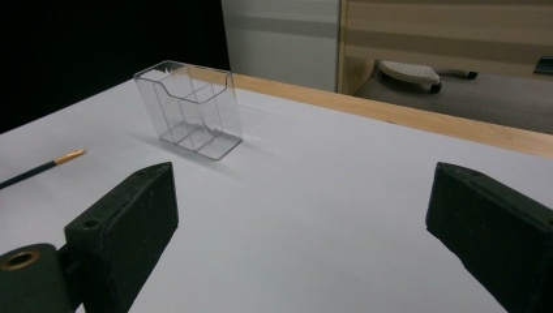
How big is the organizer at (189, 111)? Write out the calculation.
True span ≈ 15.2 cm
Edge pixels: (176, 61), (217, 160)
Span in pixels = √((217 − 176)² + (160 − 61)²) = 107 px
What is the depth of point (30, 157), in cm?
41.5
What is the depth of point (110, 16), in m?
1.092
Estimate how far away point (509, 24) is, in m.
1.066
